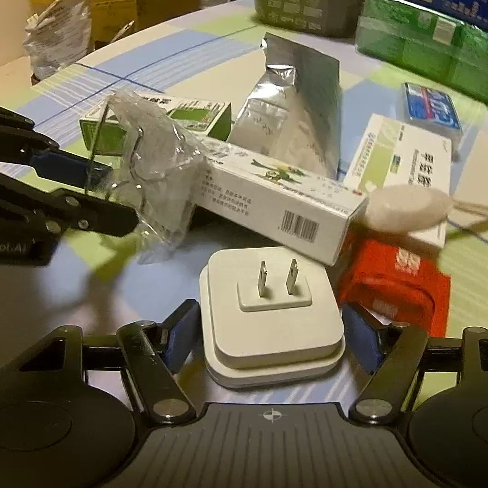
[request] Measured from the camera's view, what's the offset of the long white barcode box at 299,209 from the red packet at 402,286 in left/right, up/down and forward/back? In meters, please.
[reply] Left by 0.053 m, up by 0.038 m and back by 0.007 m.
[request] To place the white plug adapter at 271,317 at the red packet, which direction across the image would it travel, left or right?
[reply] Right.
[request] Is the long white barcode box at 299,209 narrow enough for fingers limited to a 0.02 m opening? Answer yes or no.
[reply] No.
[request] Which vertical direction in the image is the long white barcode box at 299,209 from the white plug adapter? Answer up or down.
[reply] Up.
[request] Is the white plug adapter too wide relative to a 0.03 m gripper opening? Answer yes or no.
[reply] Yes.
